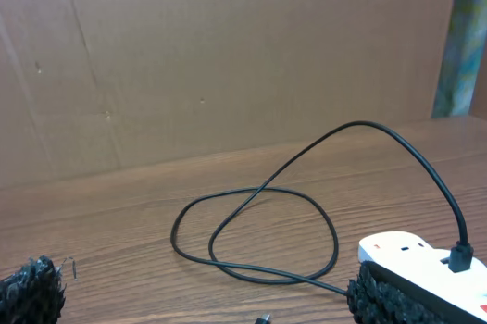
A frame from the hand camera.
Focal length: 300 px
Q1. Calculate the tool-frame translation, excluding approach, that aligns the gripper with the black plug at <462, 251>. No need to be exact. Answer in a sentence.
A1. To line the gripper up with the black plug at <462, 251> in its own frame, it should move 12 cm to the right and 3 cm down.

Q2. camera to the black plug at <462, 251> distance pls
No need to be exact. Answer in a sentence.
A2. From where the picture was taken, the black plug at <462, 251> is about 15 cm away.

